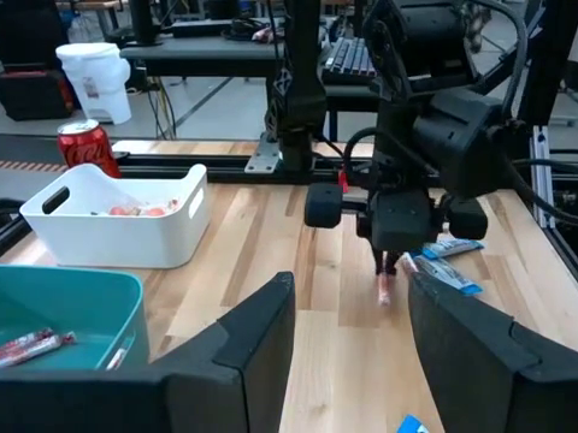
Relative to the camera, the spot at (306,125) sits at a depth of 61 centimetres.
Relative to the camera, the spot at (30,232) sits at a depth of 58 centimetres.
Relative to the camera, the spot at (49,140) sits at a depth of 319 centimetres.
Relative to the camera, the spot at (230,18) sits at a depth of 111 centimetres.
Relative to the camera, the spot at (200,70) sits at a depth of 96 centimetres.
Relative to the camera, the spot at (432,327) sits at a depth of 9 centimetres.
